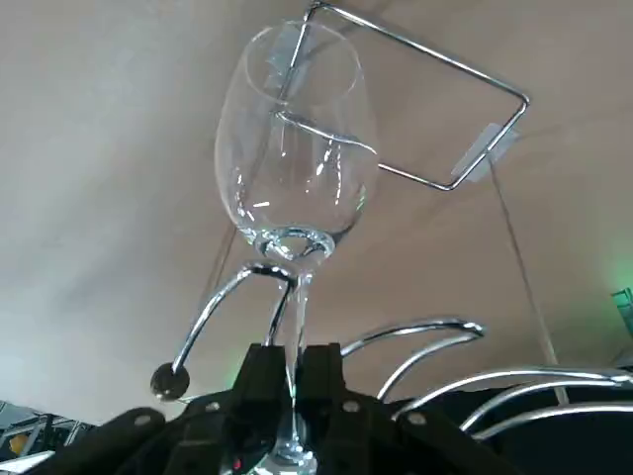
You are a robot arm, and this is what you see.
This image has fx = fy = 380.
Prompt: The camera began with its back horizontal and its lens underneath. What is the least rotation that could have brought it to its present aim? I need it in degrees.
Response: 49 degrees

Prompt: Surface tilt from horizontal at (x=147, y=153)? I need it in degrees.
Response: 0 degrees

